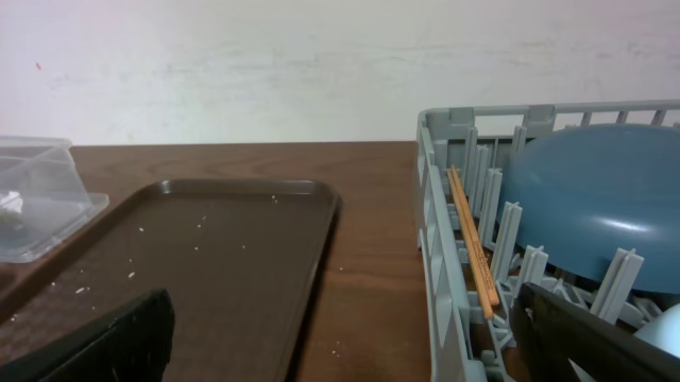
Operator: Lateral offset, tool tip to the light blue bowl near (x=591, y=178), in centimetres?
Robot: 20.1 cm to the right
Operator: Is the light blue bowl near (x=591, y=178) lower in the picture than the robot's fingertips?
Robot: No
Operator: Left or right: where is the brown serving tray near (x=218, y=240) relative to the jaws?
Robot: Left
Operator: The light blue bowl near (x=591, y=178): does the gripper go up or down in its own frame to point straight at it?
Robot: Down
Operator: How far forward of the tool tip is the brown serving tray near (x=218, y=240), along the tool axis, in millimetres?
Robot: Approximately 268 mm
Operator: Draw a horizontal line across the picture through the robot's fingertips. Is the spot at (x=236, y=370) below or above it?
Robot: Below
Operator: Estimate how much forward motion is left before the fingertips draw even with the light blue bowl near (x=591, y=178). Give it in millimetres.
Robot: Approximately 181 mm
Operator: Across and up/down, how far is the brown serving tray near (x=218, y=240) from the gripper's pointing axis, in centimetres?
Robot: 14.0 cm to the left, 15.0 cm down
